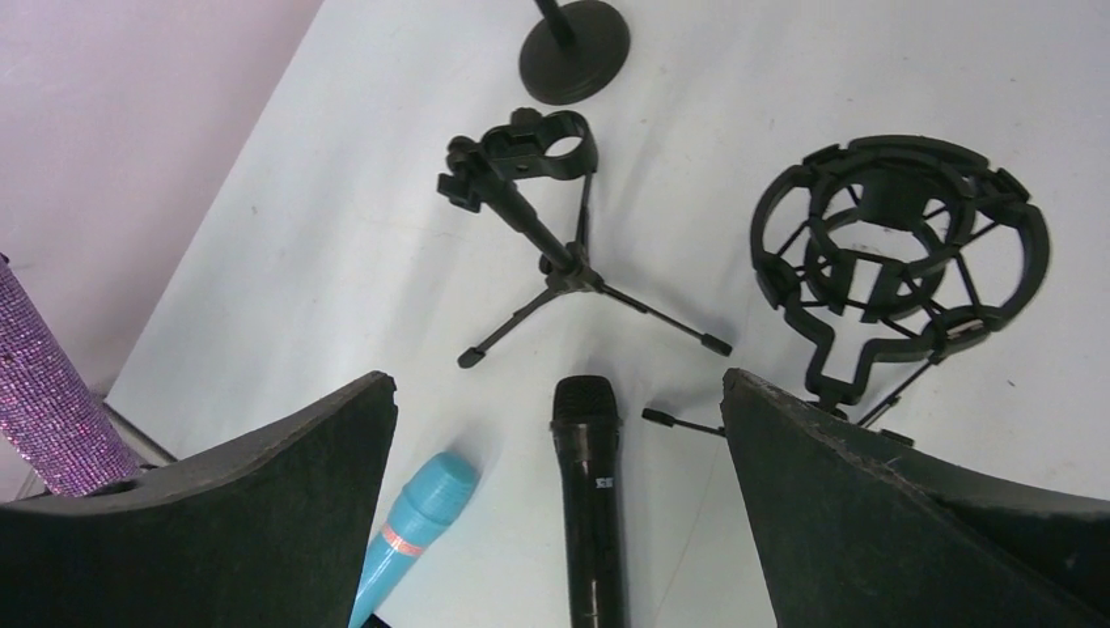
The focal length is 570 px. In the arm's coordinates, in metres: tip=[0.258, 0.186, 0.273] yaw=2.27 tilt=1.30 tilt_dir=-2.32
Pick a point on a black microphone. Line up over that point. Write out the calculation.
Black microphone: at (588, 421)
Going straight down, the gripper lands at: (721, 481)
Offset right in the image ≈ -0.073 m
Offset up in the image ≈ 0.036 m
Image right, in the arm's axes = (cos(yaw), sin(yaw)) = (cos(2.27), sin(2.27)) = (-0.644, 0.765)
Image up, in the arm's axes = (-sin(yaw), cos(yaw)) = (-0.765, -0.644)
Move = offset right · image right + offset up · image up = -0.073 · (-0.644, 0.765) + 0.036 · (-0.765, -0.644) = (0.019, -0.079) m
Goal = tip + move = (0.258, 0.186) + (0.019, -0.079) = (0.277, 0.107) m
Length of the move = √(0.019² + (-0.079)²) = 0.081 m
Already lined up (within 0.02 m)? 0.081 ≥ 0.02, so no
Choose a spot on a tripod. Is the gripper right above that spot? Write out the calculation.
Tripod: at (511, 157)
Going straight down, the gripper lands at: (721, 481)
Offset right in the image ≈ -0.056 m
Offset up in the image ≈ 0.136 m
Image right, in the arm's axes = (cos(yaw), sin(yaw)) = (cos(2.27), sin(2.27)) = (-0.644, 0.765)
Image up, in the arm's axes = (-sin(yaw), cos(yaw)) = (-0.765, -0.644)
Move = offset right · image right + offset up · image up = -0.056 · (-0.644, 0.765) + 0.136 · (-0.765, -0.644) = (-0.068, -0.130) m
Goal = tip + move = (0.258, 0.186) + (-0.068, -0.130) = (0.190, 0.056) m
Length of the move = √((-0.068)² + (-0.130)²) = 0.147 m
Lined up (within 0.02 m)? 0.147 ≥ 0.02, so no
